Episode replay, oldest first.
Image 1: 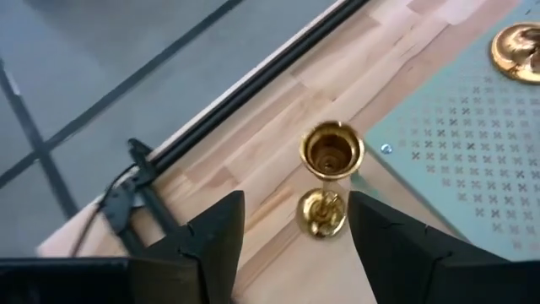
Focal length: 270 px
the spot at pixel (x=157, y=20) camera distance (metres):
1.73
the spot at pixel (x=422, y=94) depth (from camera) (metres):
0.25
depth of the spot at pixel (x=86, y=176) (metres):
1.42
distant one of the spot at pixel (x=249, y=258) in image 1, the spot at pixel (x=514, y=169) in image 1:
spot at pixel (x=249, y=258) in image 1
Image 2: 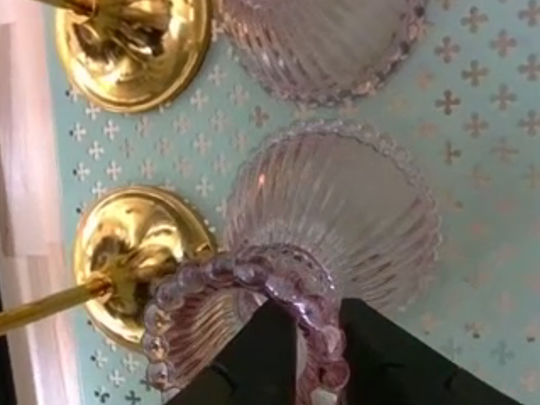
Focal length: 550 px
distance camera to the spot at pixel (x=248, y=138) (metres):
0.23
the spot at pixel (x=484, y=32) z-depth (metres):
0.21
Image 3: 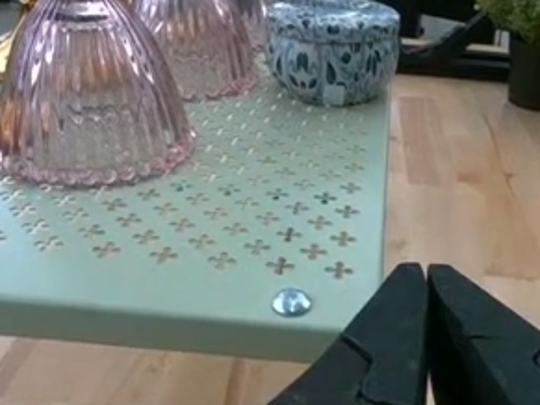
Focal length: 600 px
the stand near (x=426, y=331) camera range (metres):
0.08
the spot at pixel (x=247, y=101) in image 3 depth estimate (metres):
0.28
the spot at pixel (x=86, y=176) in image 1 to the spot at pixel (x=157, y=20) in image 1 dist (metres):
1.05
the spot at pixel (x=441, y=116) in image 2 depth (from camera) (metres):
0.22
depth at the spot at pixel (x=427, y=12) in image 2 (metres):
0.21
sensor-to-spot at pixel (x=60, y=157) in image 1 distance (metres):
1.49
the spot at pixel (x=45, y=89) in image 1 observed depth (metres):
1.67
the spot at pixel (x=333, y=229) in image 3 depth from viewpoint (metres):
0.18
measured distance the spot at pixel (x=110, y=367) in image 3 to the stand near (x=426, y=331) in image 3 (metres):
0.28
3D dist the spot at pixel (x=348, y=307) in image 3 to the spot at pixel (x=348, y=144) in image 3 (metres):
0.10
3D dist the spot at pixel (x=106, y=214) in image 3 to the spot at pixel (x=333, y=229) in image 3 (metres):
0.07
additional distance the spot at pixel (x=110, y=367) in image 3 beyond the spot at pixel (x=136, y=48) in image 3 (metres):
0.12
